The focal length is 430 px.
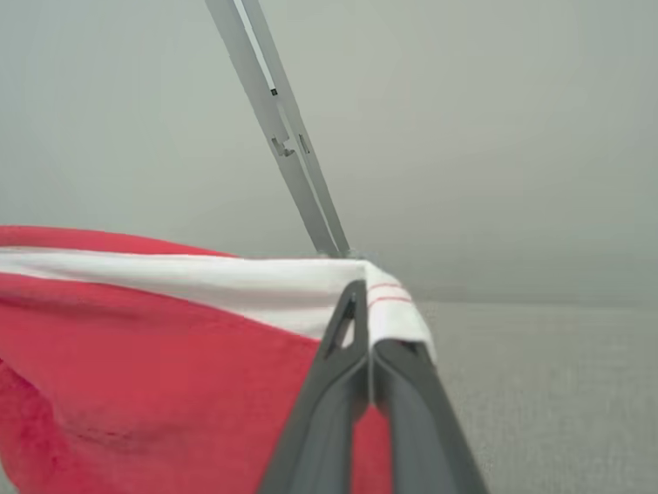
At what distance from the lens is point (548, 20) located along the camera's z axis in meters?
0.51

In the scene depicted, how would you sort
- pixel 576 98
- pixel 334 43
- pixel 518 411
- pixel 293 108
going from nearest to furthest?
pixel 518 411, pixel 576 98, pixel 334 43, pixel 293 108

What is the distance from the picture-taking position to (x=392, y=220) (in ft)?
2.54

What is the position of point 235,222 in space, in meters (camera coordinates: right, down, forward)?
(-0.195, -0.051, 0.914)

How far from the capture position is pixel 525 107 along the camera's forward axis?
58.1 cm

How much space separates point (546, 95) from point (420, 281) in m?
0.40

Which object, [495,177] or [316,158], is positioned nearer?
[495,177]

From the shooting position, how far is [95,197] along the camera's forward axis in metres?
1.02

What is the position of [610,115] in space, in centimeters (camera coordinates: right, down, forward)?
(37.4, -17.5, 54.8)

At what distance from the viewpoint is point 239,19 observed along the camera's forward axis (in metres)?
0.65

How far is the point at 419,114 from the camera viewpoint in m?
0.64

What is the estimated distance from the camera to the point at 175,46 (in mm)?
712

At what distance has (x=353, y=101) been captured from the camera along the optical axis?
665mm

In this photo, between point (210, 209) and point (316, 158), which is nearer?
point (316, 158)

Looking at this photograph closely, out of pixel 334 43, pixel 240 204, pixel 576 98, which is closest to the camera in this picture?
pixel 576 98

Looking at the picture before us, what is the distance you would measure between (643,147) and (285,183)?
56.8 centimetres

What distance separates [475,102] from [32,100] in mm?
866

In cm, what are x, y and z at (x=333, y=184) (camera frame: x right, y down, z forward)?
(0.8, -11.1, 77.1)

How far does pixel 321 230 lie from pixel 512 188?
0.36 metres

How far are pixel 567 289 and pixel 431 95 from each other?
414 millimetres

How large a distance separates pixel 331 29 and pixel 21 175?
878 millimetres

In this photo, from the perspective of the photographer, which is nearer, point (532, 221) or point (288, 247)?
point (532, 221)

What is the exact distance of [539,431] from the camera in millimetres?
357
